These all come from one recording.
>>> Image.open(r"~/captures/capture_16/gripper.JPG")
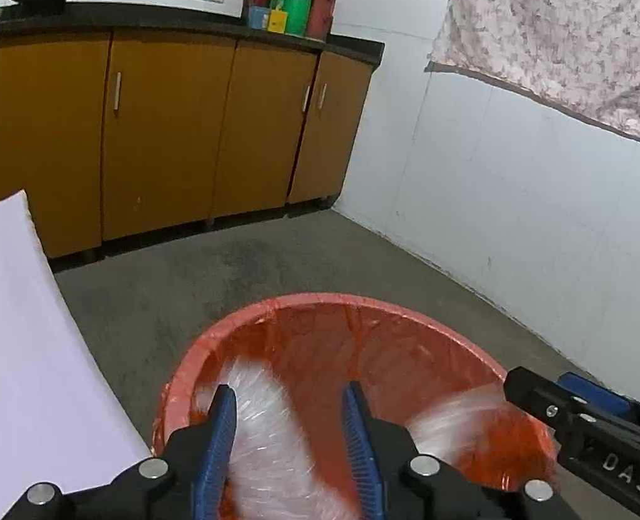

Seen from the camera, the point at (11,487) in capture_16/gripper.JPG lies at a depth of 11.6 centimeters.
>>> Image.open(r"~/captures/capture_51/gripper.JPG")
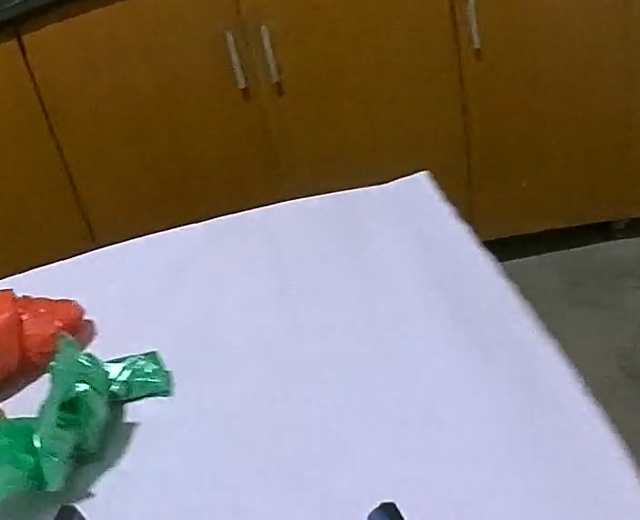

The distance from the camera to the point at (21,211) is 99.0 centimeters.
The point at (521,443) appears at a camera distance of 20.9 centimeters.
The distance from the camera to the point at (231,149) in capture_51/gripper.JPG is 102.1 centimeters.
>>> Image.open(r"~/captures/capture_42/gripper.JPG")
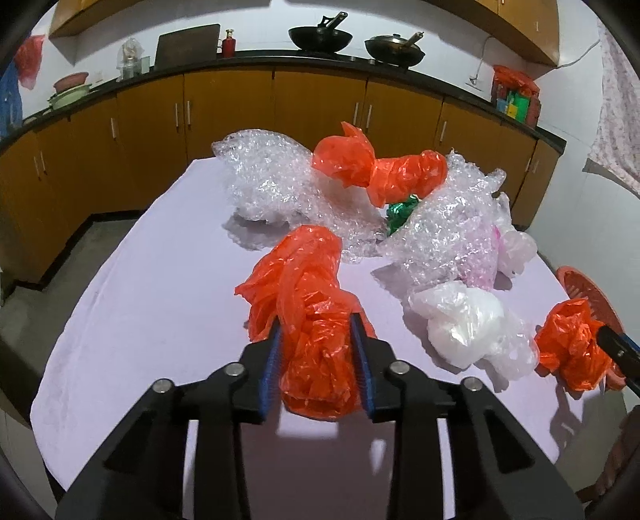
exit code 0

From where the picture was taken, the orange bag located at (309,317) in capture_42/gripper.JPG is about 11.8 centimeters away.
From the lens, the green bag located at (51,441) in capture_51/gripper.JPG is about 21.2 centimeters away.
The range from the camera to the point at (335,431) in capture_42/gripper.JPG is 11.2 centimeters.
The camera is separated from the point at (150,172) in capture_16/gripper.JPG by 111.6 centimeters.
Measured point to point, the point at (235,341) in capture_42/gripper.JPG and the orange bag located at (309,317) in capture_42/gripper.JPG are 6.3 centimeters apart.
